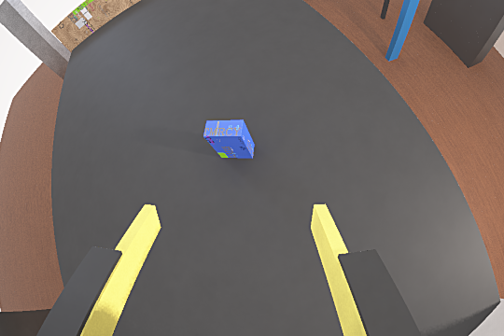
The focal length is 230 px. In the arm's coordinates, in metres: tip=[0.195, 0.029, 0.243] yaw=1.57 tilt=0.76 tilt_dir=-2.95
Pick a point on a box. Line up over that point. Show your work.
Box: pixel (230, 138)
Going straight down, the gripper lands at: (279, 234)
Gap right in the image ≈ -0.065 m
Gap up in the image ≈ 0.148 m
Image right, in the arm's axes = (cos(yaw), sin(yaw)) = (cos(1.57), sin(1.57)) = (0.001, 1.000)
Image up, in the arm's axes = (-sin(yaw), cos(yaw)) = (-1.000, 0.001)
Move = gap right * image right + gap up * image up = -0.065 * (0.001, 1.000) + 0.148 * (-1.000, 0.001) = (-0.148, -0.065) m
Goal = tip + move = (0.195, 0.029) + (-0.148, -0.065) = (0.047, -0.036) m
Length of the move = sqrt((-0.148)^2 + (-0.065)^2) = 0.162 m
Lined up to begin with (within 0.02 m)? 0.162 >= 0.02, so no
